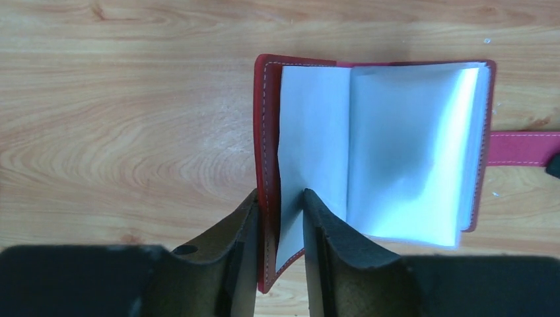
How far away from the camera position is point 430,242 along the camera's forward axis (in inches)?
6.74

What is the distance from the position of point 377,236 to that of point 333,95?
9.2 centimetres

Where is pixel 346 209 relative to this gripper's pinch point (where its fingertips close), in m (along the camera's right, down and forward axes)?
(0.038, 0.012, 0.023)

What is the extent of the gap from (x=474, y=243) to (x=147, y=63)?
233mm

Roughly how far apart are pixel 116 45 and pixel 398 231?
0.20m

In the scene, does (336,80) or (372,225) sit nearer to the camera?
(336,80)

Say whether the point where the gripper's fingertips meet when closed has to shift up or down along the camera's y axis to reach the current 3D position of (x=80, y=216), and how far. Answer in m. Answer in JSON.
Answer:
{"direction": "down", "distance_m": 0.019}

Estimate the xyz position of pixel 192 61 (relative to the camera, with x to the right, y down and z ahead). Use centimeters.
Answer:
(-5.3, -5.7, 16.3)

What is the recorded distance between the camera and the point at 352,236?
8.7cm

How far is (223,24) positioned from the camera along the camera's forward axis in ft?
0.52

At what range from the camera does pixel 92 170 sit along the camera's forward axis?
0.18 metres

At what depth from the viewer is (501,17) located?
15.5cm

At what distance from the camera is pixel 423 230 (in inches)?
6.66

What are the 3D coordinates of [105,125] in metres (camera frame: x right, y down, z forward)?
(-0.109, -0.022, 0.172)

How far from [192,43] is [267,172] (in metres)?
0.09

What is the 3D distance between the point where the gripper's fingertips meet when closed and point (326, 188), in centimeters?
2.5

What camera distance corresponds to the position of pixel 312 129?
0.14m

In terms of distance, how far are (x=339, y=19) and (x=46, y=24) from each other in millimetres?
165

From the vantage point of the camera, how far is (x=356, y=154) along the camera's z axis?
16.4 centimetres

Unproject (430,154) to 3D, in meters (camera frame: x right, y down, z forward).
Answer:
(0.081, -0.004, 0.158)

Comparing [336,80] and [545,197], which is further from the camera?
[545,197]

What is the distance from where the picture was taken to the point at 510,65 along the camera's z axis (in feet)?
0.53

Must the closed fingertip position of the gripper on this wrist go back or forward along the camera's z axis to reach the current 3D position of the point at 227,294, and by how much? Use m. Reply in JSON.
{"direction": "back", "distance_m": 0.093}

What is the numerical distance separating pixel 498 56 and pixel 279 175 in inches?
5.64
